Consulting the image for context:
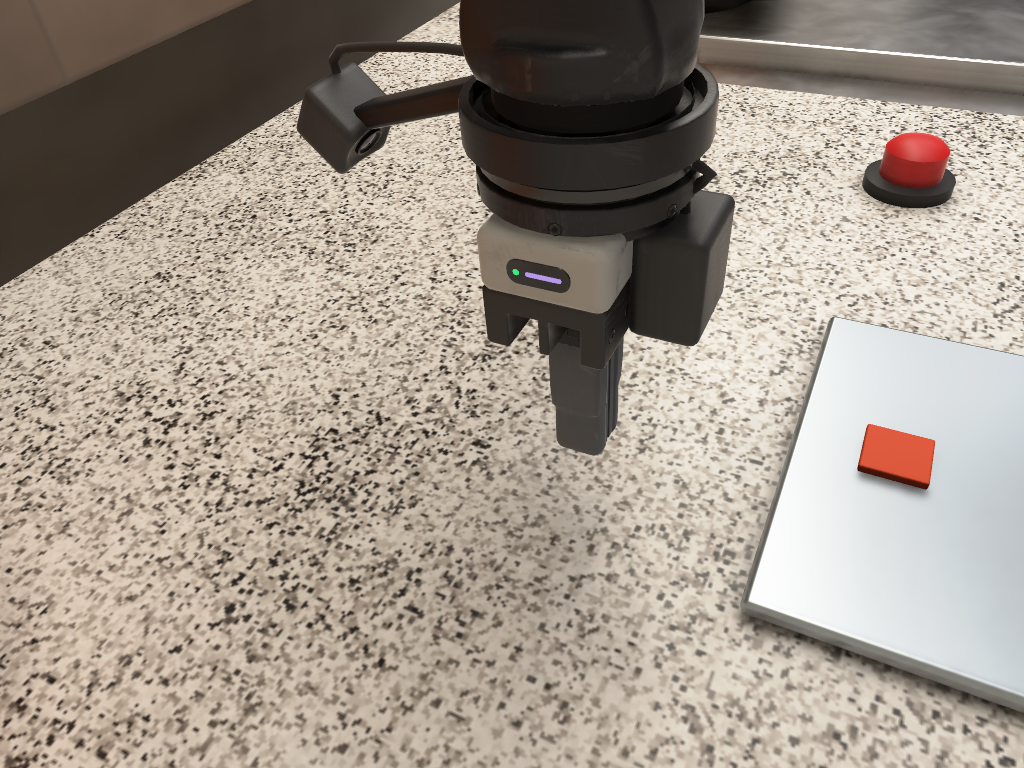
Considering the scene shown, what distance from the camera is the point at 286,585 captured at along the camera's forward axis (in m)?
0.299

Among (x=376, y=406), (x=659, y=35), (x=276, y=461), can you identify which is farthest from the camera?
(x=376, y=406)

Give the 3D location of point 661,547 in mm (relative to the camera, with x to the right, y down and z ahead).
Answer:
(58, 63, 301)

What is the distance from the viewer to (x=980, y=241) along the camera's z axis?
442 millimetres

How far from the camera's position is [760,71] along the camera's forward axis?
648mm

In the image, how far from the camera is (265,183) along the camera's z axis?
554mm

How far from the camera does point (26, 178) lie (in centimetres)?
128.3

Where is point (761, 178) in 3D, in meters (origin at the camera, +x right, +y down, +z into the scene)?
(0.163, -0.135, 0.513)

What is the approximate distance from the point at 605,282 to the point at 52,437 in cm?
29.7

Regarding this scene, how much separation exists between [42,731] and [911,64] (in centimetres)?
67.8

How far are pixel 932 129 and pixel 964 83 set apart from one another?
8.1 cm

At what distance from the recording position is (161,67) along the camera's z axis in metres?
1.458

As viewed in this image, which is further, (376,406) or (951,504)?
(376,406)

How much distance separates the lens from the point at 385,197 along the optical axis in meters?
0.527

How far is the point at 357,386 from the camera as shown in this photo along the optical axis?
38.4 cm

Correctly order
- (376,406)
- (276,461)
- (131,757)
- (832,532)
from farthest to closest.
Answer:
(376,406), (276,461), (832,532), (131,757)

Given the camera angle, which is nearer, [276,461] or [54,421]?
[276,461]

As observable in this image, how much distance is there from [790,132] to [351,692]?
48.2 cm

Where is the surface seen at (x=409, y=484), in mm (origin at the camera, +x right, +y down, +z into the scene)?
(-44, 43, 334)

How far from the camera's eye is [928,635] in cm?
25.9

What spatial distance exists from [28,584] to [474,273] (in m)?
0.263

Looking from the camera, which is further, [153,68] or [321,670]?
[153,68]

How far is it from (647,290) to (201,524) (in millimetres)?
213
